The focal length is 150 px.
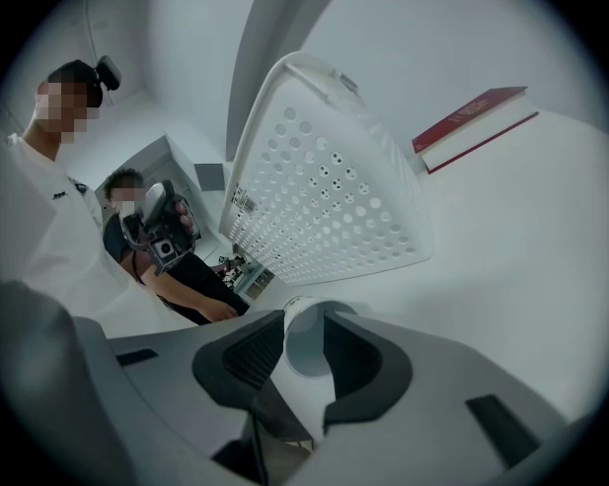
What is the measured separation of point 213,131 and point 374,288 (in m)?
1.169

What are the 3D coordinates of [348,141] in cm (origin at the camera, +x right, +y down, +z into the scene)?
(3.2, -7.2, 9.0)

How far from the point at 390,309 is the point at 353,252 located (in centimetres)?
7.3

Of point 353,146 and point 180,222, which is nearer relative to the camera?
point 353,146

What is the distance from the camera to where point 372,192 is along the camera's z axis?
0.358ft

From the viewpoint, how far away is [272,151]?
12.0 centimetres

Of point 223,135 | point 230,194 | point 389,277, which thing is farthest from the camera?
point 223,135

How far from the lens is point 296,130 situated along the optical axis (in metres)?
0.098

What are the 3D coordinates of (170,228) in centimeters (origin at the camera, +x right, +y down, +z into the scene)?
(-24.1, -2.5, 21.3)

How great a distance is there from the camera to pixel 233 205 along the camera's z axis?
0.690 ft

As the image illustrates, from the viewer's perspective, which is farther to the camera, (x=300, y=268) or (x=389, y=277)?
(x=300, y=268)

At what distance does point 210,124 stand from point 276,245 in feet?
3.390

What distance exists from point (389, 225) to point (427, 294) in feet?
0.244

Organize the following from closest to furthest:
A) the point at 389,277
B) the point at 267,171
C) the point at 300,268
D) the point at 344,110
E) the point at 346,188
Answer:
the point at 344,110
the point at 346,188
the point at 267,171
the point at 389,277
the point at 300,268

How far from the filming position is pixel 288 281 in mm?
328

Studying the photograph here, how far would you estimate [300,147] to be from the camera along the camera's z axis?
10.7 cm

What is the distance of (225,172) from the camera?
988 millimetres

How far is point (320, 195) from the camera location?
0.134 metres

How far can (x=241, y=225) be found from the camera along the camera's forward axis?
0.243 meters

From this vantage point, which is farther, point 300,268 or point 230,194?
point 300,268

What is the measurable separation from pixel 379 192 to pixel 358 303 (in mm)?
135

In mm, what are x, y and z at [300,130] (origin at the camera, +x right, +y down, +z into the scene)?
(-3, -86, 97)

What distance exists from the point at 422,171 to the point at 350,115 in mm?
322
